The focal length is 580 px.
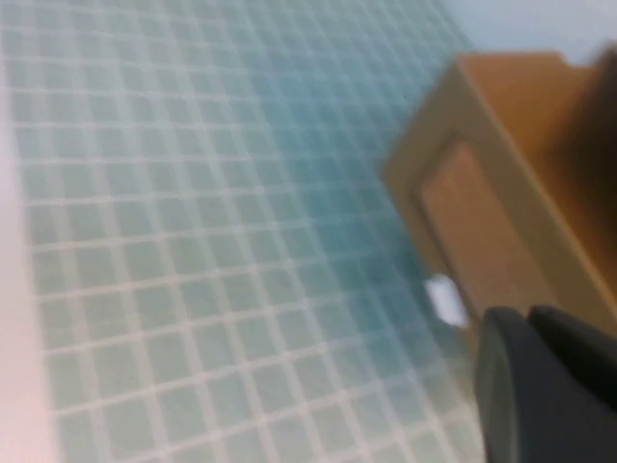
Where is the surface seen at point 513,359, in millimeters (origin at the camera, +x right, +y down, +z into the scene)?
(32, 18, 89)

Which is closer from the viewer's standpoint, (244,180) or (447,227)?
(447,227)

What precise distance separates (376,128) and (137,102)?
0.989ft

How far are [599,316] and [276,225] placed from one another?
348 millimetres

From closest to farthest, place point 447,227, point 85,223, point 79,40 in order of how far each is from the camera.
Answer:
point 447,227, point 85,223, point 79,40

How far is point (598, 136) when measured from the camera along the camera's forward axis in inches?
19.65

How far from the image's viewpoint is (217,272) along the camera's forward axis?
531 millimetres

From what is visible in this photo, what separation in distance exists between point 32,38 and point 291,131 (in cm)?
29.3

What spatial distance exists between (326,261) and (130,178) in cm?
20.7

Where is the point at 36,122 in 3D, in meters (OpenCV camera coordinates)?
(-0.249, -0.109, 0.554)

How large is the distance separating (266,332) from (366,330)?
104mm

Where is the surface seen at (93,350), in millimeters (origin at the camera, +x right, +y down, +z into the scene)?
(-158, 86, 445)

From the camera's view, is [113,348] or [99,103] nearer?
[113,348]

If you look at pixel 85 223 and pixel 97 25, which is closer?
pixel 85 223

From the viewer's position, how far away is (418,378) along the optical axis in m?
0.547

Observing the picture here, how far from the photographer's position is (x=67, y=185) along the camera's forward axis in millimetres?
526

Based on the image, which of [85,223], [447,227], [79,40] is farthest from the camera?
[79,40]

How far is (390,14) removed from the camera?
947 millimetres

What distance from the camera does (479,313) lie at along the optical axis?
385 millimetres

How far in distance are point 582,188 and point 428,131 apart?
0.617ft

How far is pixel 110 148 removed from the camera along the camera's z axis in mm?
570

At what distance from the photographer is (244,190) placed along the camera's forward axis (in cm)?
60.3

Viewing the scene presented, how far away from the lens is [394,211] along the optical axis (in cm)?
67.3
